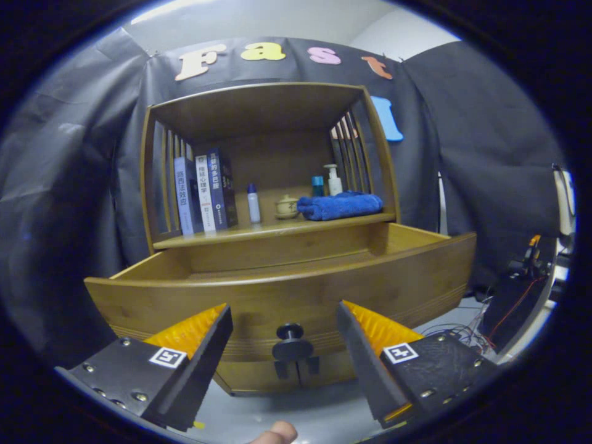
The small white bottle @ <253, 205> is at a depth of 61.6 cm.
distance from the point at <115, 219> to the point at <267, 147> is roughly 67.9 cm
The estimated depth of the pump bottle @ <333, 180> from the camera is 66.8 cm.
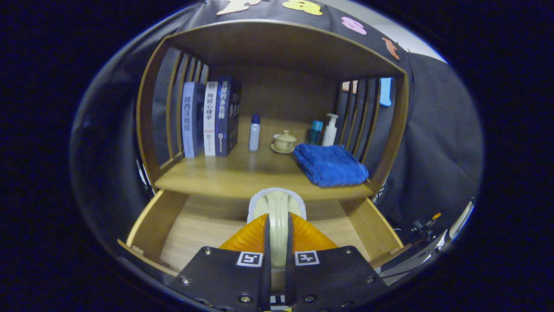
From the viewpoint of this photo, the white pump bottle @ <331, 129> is 49.2 cm away.
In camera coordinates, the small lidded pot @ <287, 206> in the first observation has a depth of 61.4 cm.
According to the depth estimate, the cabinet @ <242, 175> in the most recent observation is 32.2 cm from the camera.
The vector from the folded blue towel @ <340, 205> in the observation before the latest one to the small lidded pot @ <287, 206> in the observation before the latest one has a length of 22.1 cm.
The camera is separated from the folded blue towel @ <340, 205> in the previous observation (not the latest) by 43.2 cm.
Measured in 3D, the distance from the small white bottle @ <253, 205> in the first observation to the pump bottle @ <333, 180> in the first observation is 28.4 cm.
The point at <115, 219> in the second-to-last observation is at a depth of 54.0 cm.
